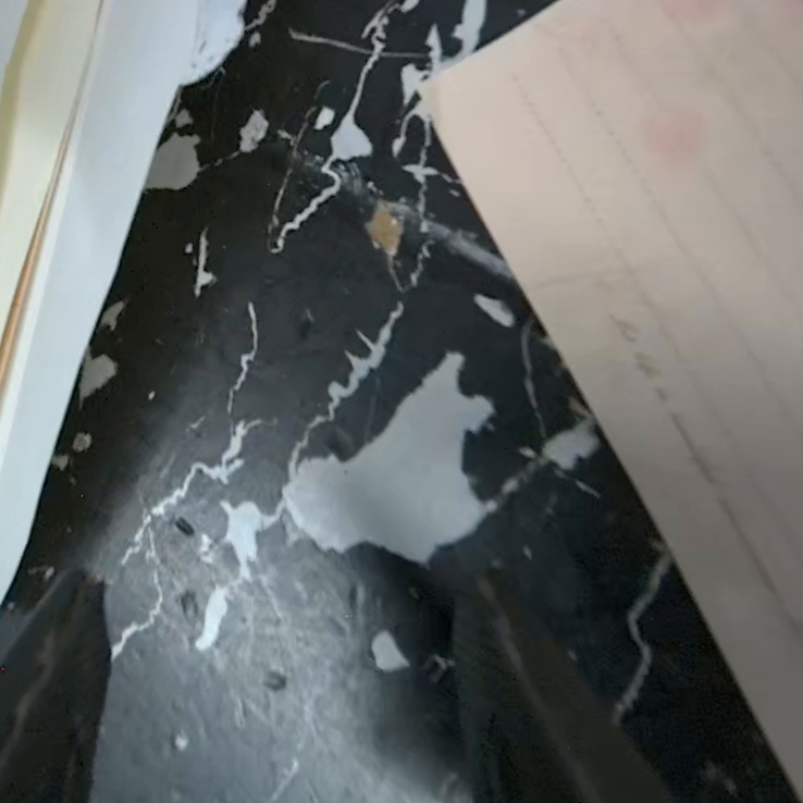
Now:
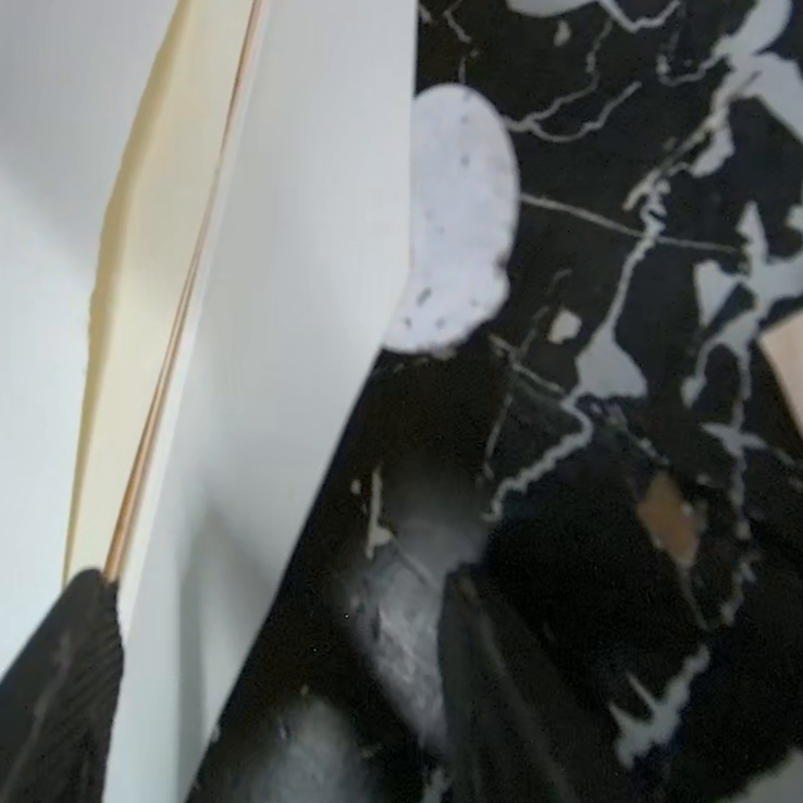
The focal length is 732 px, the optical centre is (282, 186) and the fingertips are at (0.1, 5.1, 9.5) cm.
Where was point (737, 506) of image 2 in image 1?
[420, 213]
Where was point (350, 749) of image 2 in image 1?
[184, 424]
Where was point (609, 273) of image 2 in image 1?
[352, 79]
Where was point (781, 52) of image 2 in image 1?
out of view
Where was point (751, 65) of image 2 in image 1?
out of view
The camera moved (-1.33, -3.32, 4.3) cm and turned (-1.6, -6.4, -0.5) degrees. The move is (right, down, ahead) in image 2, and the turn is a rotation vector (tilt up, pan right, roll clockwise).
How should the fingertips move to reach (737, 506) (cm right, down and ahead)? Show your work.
Match in image 1: (420, 213)
Lens distortion: small
Without the rotation = (420, 213) rotated by (1.6, 6.4, 0.5) degrees = (507, 195)
Disparity in y = 195 - 506 = -311 px
Pixels from centre = 195 - 186 = 9 px
Depth = (focal length * move down - pixels from centre * move ahead) / disparity = (732 * (-3.32) - 9 * 4.3) / (-311) = (-2430.24 - 38.7) / (-311) = -2468.94 / (-311) = 7.9 cm
Right of the camera: about 5.0 cm
Down from the camera: about 3.2 cm
Offset = (right, down, depth) - fingertips = (5.0, 3.2, 7.9) - (0.1, 5.1, 9.5) = (4.9, -1.9, -1.6) cm
Is that point where the fingertips would close? no
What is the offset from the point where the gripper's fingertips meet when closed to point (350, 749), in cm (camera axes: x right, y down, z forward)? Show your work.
Match in image 1: (184, 424)
Lens distortion: small
Without the rotation = (184, 424) rotated by (1.6, 6.4, 0.5) degrees = (265, 399)
Disparity in y = 399 - 749 = -350 px
Pixels from centre = 399 - 186 = 213 px
Depth = (focal length * move down - pixels from centre * move ahead) / disparity = (732 * (-3.32) - 213 * 4.3) / (-350) = (-2430.24 - 915.9) / (-350) = -3346.14 / (-350) = 9.6 cm
Right of the camera: about 0.9 cm
Down from the camera: about 6.9 cm
Offset = (right, down, depth) - fingertips = (0.9, 6.9, 9.6) - (0.1, 5.1, 9.5) = (0.8, 1.8, 0.1) cm
Is that point where the fingertips would close? maybe
